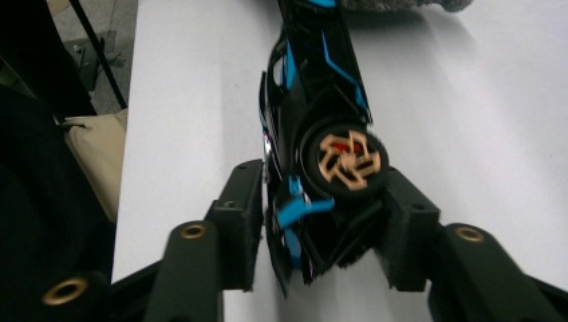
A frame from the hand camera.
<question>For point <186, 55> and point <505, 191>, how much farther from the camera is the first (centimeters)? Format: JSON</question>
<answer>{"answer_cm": 5.5}</answer>
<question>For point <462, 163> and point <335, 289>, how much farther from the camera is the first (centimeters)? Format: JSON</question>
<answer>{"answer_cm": 2.6}</answer>
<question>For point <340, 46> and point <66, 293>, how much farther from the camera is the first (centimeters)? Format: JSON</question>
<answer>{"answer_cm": 3.3}</answer>
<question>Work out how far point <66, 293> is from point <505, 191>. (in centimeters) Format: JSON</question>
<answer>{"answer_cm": 17.0}</answer>
